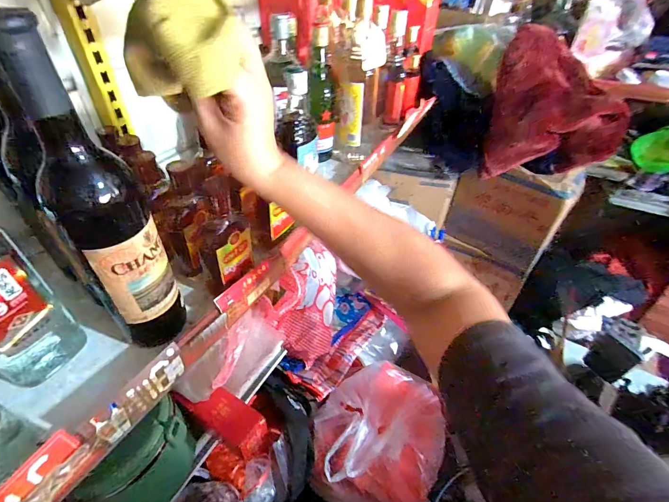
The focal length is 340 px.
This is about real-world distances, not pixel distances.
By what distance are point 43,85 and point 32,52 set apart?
1.9 centimetres

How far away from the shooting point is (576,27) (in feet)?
3.87

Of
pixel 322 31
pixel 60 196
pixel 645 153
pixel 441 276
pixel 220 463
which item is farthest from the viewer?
pixel 645 153

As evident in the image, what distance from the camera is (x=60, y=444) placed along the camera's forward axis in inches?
11.05

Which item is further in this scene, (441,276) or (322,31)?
(322,31)

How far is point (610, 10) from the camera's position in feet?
3.73

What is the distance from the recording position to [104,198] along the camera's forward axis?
26.8cm

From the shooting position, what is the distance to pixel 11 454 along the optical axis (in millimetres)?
293

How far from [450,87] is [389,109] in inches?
9.14

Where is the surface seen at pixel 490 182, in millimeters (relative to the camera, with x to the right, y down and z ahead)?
(441, -194, 967)

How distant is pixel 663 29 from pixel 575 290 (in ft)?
3.85

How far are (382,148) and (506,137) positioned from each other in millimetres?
393

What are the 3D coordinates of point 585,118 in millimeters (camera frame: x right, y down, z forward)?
(650, -345, 896)

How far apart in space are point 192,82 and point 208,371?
0.38 metres

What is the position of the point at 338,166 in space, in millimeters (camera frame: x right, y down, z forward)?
(7, -182, 717)

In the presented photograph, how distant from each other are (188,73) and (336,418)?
0.80 metres

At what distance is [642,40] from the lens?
3.626 feet

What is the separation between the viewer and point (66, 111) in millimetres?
230

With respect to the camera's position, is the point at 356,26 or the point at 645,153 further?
the point at 645,153

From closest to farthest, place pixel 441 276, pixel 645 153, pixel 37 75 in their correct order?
pixel 37 75
pixel 441 276
pixel 645 153

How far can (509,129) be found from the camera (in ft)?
2.92

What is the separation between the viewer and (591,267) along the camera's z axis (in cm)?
136.8

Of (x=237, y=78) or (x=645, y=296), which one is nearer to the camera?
(x=237, y=78)
